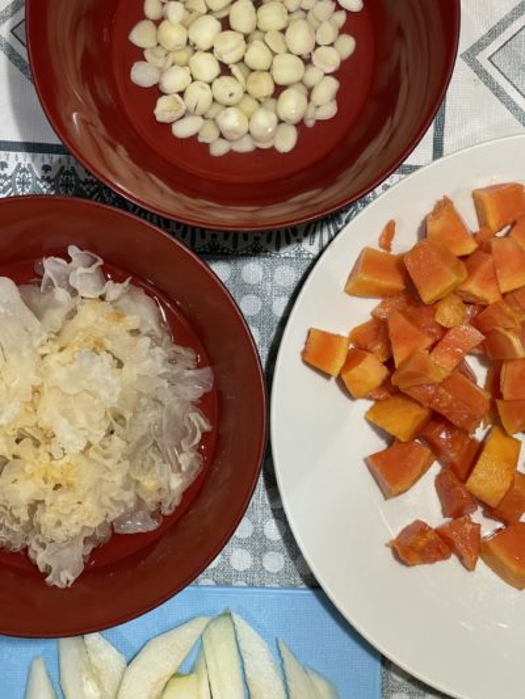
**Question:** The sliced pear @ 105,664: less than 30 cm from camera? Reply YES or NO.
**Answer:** NO

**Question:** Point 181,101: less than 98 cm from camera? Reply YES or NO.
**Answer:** YES

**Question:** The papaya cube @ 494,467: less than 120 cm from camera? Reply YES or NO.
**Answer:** YES

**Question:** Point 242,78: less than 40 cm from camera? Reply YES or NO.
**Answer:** NO

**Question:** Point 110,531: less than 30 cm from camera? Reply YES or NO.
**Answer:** NO

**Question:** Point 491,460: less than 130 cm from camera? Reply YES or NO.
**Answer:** YES

